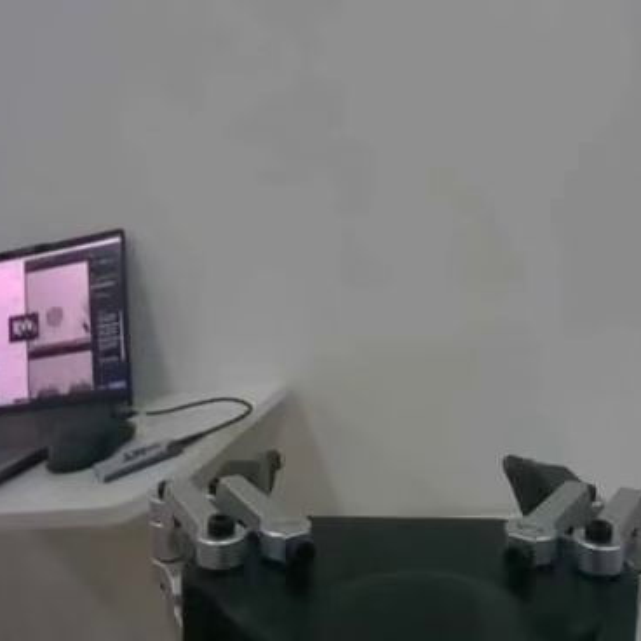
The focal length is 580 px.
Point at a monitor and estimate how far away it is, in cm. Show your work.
Location: (26, 305)
Edges: (20, 251), (35, 405)
Size in the image = √((35 − 20)² + (405 − 251)²) = 155 px
Real size ≈ 23.9 cm
Depth = focal length × real size ÷ size in the image = 580 × 23.9 ÷ 155 = 89.4 cm
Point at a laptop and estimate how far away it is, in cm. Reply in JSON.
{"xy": [30, 377], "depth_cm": 84.8}
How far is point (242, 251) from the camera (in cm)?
80.2
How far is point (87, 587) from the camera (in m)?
0.936
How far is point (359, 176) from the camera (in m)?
0.747
